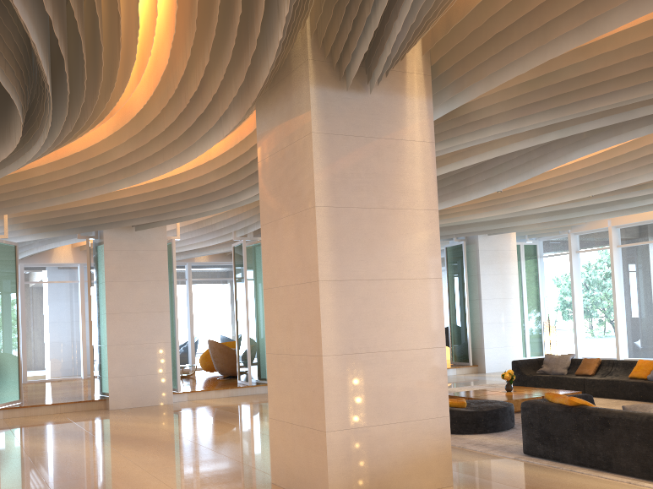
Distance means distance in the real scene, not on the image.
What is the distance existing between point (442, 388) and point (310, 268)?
163 cm

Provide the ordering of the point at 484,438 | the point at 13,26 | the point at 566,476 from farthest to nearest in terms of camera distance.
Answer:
the point at 484,438 → the point at 566,476 → the point at 13,26

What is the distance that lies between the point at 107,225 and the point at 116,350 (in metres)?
2.45

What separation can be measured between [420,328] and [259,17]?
9.76 feet

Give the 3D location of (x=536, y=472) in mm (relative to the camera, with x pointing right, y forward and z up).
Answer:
(2002, 6962, -2170)

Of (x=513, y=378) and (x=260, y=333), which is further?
(x=260, y=333)

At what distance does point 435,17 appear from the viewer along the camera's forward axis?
19.2 ft

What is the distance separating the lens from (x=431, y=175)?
22.5 feet

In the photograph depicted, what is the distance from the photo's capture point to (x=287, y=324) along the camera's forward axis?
268 inches

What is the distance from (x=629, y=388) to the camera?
11.7 metres

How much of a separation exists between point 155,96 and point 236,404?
766cm

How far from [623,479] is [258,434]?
17.5 ft

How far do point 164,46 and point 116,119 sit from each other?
7.72ft

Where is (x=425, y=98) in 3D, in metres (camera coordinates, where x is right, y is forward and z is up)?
(0.91, 6.92, 1.34)

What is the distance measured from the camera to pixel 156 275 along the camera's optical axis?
1529 cm

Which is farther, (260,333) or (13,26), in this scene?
(260,333)

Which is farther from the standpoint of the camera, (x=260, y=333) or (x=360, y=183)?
(x=260, y=333)

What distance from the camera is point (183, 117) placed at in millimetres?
8301

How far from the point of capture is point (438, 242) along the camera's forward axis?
22.3ft

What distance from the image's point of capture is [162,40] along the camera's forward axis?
7126 mm

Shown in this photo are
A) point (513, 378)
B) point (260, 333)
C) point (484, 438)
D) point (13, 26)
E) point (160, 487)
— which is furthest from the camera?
point (260, 333)

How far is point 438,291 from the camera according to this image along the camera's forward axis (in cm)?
675

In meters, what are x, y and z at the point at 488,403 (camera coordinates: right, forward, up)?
(2.16, 9.83, -2.12)
